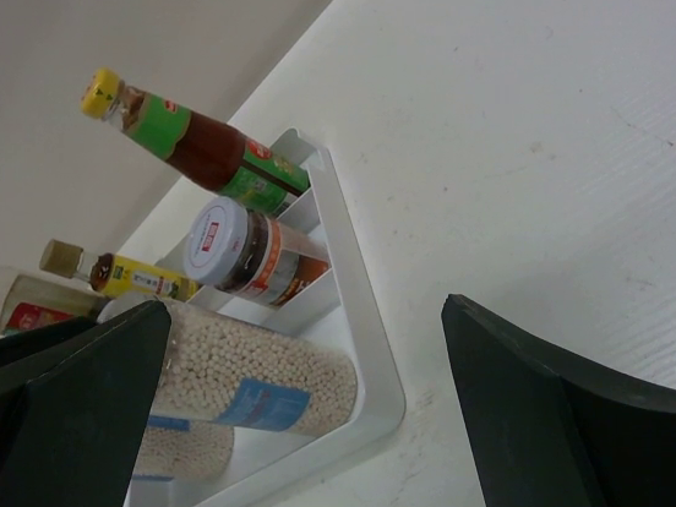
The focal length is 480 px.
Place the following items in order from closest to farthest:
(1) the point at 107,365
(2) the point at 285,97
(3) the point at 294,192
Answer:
(1) the point at 107,365 < (3) the point at 294,192 < (2) the point at 285,97

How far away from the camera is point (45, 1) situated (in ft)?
1.611

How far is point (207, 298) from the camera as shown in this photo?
0.450 m

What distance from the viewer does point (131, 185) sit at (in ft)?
2.327

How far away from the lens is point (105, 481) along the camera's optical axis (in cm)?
10.5

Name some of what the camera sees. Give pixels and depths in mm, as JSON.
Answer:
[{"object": "jar", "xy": [246, 254], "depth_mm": 310}, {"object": "bead-filled shaker", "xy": [257, 377], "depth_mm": 252}]

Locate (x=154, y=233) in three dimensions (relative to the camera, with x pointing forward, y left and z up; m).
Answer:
(0.664, 0.256, 0.028)

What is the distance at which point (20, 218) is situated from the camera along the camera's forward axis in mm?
710

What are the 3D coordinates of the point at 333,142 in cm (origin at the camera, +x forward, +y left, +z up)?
(42.8, 0.4, 9.9)

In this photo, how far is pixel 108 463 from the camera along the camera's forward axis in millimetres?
106

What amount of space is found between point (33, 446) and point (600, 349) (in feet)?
0.732

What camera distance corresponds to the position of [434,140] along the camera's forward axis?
0.342 metres

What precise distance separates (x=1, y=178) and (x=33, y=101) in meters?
0.146

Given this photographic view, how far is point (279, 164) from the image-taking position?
380 millimetres

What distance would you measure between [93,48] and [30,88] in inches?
3.87

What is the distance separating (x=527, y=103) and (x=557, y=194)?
69 millimetres

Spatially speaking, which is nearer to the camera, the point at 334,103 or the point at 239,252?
the point at 239,252

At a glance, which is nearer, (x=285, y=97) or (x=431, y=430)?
(x=431, y=430)
